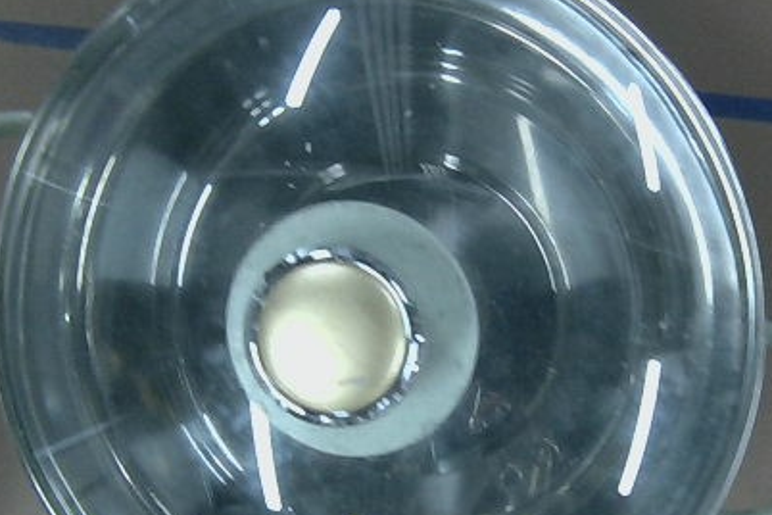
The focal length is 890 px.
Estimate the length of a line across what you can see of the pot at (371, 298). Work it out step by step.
Real span ≈ 24.2 cm
Opposite edges: (31, 471), (722, 146)
Span in the image = √((722 − 31)² + (471 − 146)²) = 764 px
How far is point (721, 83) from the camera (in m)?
0.392
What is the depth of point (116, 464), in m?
0.304
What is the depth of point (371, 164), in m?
0.346
